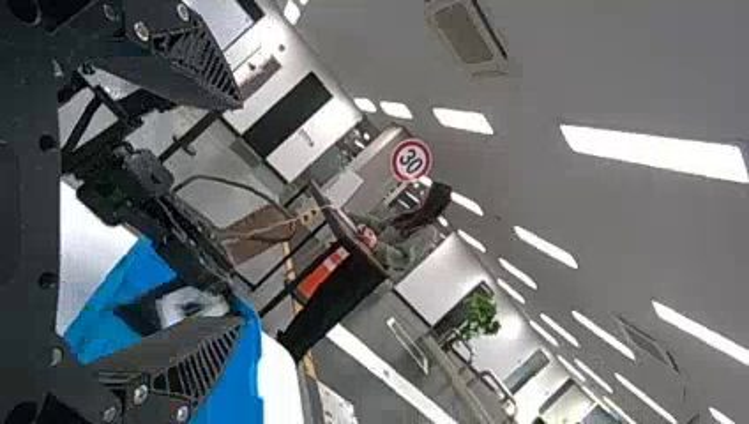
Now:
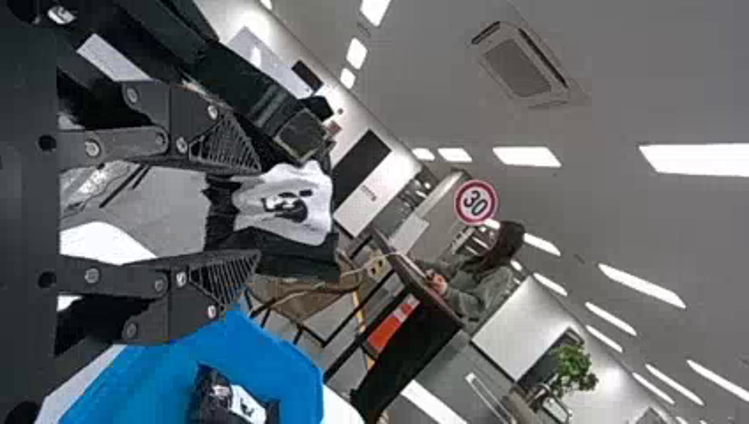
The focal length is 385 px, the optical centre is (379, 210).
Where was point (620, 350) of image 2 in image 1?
[523, 301]
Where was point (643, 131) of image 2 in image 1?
[566, 108]
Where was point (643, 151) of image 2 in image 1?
[563, 130]
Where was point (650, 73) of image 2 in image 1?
[579, 59]
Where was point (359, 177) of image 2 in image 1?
[298, 120]
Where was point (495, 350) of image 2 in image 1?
[416, 298]
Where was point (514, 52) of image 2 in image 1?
[463, 16]
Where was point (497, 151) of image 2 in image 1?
[436, 111]
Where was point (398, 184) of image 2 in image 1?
[337, 132]
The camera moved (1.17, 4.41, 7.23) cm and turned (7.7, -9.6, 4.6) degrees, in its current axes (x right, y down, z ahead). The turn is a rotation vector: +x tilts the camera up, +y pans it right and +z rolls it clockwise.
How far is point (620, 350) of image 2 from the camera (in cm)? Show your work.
Same point in image 1: (523, 301)
Lens distortion: small
With the camera's turn undone = (523, 301) rotated by (-7.7, 9.6, -4.6) degrees = (621, 352)
Shift in y = 352 - 350 = 2 px, too small to triangulate
Depth: about 700.1 cm
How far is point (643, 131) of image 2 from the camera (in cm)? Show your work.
Same point in image 1: (566, 108)
Lens distortion: small
With the camera's turn undone = (566, 108) rotated by (-7.7, 9.6, -4.6) degrees = (638, 136)
Shift in x = 638 - 643 = -5 px, too small to triangulate
Depth: about 265.3 cm
